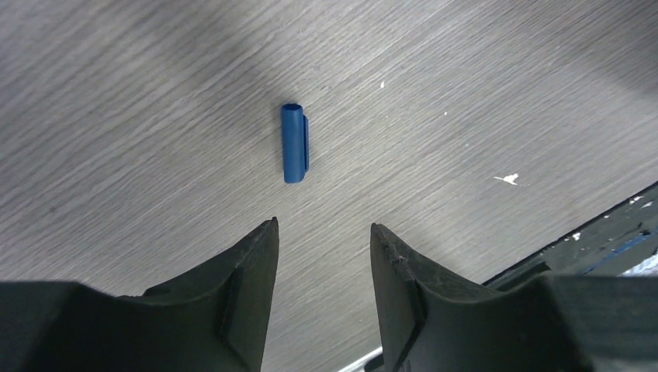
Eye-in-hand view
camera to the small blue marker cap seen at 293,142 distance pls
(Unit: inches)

6.9in.

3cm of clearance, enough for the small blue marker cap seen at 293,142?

Yes.

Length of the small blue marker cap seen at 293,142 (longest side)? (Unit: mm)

43mm.

